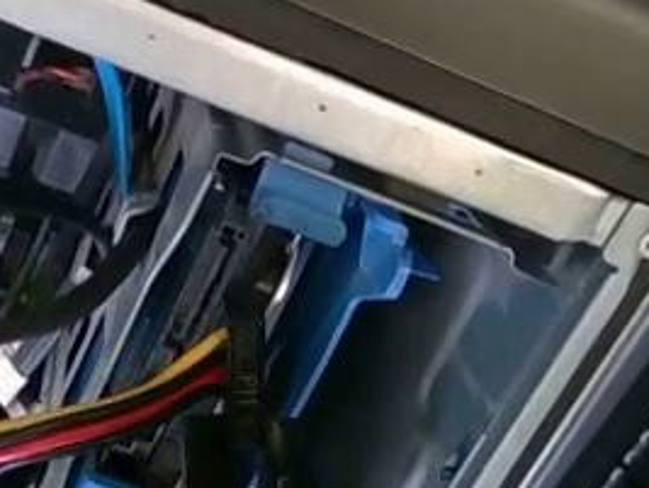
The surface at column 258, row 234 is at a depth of 175 millimetres.
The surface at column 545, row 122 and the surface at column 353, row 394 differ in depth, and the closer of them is the surface at column 545, row 122.
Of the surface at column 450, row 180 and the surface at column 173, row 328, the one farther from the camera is the surface at column 173, row 328.
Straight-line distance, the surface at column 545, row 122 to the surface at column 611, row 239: 25 millimetres.
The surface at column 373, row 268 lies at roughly 196 millimetres from the camera.
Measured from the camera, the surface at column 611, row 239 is 166 millimetres away.
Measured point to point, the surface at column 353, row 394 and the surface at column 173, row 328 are 78 millimetres apart.
